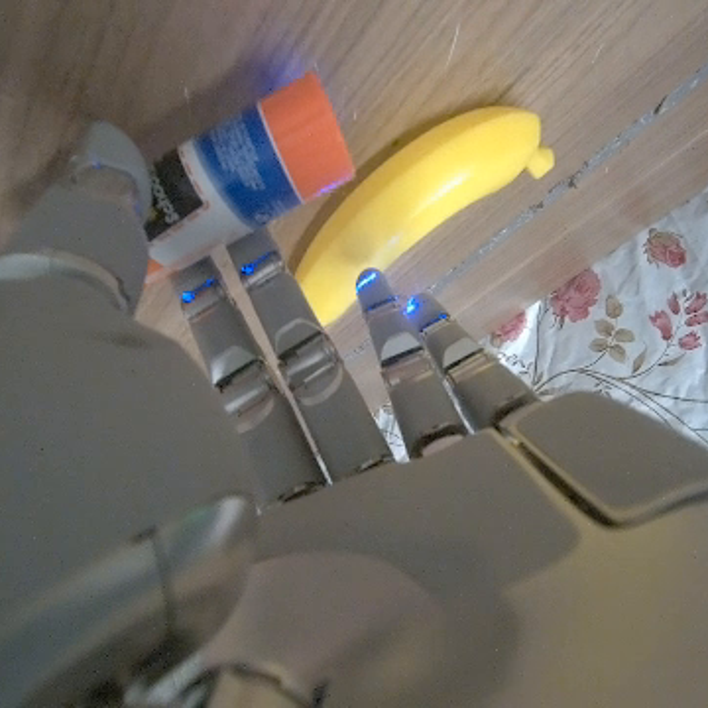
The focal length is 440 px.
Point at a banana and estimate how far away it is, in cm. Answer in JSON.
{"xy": [474, 150], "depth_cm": 18.1}
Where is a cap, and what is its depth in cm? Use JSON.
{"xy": [313, 177], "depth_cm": 12.1}
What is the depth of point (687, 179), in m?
0.411
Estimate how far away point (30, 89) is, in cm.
11.3
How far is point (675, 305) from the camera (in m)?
0.468
